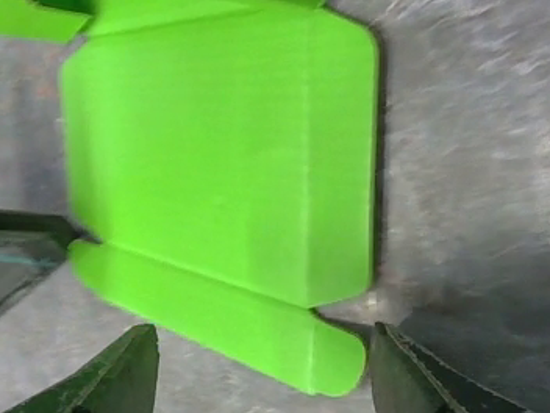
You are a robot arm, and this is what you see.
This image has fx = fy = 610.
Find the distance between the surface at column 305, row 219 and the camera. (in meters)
0.162 meters
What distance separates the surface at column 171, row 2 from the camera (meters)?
0.192 meters
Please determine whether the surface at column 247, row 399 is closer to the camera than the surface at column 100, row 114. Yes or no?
yes
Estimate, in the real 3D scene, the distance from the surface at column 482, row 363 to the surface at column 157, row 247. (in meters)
0.125 meters
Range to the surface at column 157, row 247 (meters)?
0.218 meters
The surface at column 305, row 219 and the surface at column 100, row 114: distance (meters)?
0.111 meters
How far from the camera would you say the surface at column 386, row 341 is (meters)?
0.132 meters
